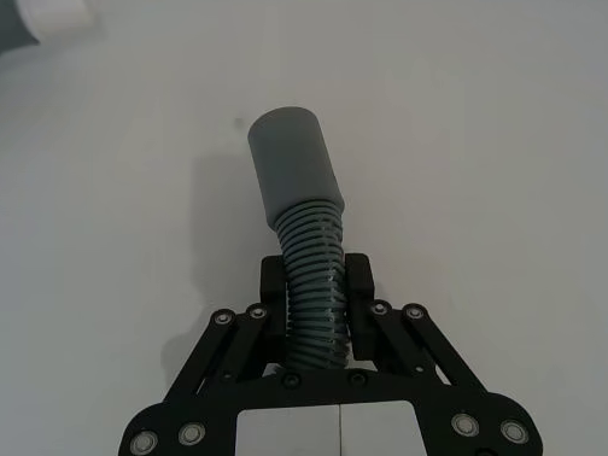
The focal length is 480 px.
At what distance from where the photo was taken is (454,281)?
17.7cm

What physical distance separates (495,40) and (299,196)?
0.141 metres

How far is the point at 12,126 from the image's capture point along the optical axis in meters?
0.203

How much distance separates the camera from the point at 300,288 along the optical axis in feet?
0.523

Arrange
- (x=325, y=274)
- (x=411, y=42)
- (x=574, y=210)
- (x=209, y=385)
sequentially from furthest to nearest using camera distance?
(x=411, y=42), (x=574, y=210), (x=325, y=274), (x=209, y=385)

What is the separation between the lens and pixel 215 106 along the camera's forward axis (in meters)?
0.209

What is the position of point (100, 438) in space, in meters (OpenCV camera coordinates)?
(-0.065, 0.067, 0.152)

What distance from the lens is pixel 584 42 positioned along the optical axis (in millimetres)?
230

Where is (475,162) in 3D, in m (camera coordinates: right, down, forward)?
(0.073, -0.028, 0.201)

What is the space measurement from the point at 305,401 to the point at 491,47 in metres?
0.196

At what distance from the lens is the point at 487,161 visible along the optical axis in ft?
0.660

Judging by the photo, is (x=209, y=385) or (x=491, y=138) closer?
(x=209, y=385)

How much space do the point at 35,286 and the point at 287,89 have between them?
0.131 meters

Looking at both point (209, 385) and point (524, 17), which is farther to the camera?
point (524, 17)

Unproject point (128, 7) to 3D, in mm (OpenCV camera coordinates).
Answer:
(-89, -111, 234)

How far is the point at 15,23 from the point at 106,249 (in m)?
0.109

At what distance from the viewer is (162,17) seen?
23.2 cm

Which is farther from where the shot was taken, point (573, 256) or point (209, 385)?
point (573, 256)

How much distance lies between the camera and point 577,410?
0.516 feet

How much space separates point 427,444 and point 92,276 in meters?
0.133

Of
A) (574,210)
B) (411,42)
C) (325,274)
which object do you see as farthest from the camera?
(411,42)

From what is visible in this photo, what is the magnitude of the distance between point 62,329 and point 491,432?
0.142 meters

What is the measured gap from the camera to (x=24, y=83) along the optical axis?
0.212 meters
